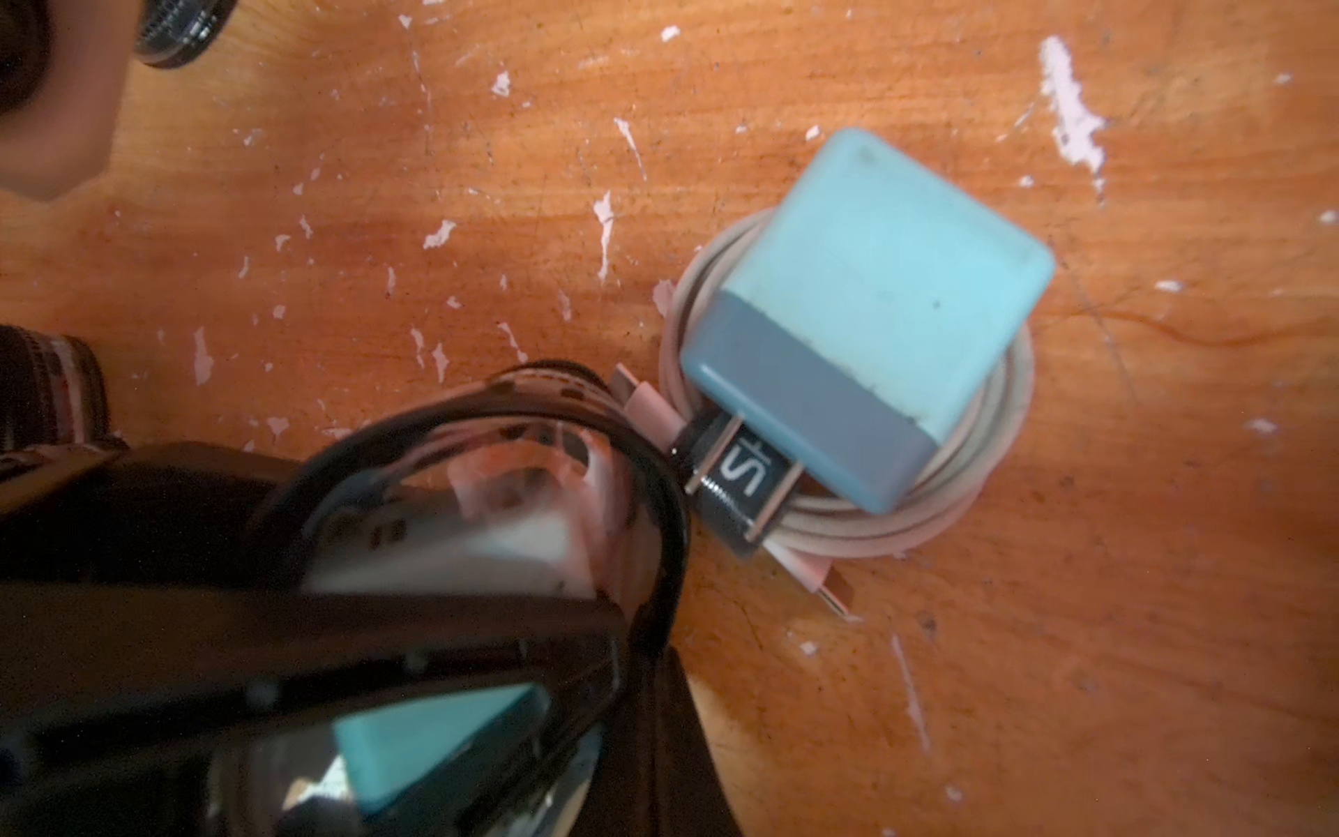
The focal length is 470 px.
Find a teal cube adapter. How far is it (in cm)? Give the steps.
Location: (858, 326)
Edges: (752, 244), (975, 393)
Size in pixels = sqrt((975 - 752)**2 + (393 - 244)**2) = 268 px
Real size ~ 3.9 cm
Depth = focal length * real size / size in pixels = 470 * 3.9 / 268 = 6.8 cm
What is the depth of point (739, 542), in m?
0.09
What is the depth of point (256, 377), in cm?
15.6
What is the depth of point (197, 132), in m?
0.18
